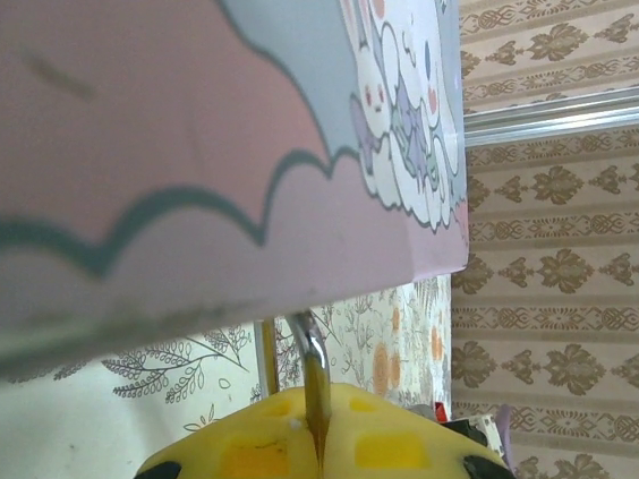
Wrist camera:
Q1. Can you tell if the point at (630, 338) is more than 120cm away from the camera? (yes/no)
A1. No

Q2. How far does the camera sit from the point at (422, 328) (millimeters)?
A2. 444mm

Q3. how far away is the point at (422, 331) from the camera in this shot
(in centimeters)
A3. 44.3cm

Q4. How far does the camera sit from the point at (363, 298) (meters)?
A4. 0.279m

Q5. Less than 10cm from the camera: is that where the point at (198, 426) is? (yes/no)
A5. No

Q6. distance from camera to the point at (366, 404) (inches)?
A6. 3.1in

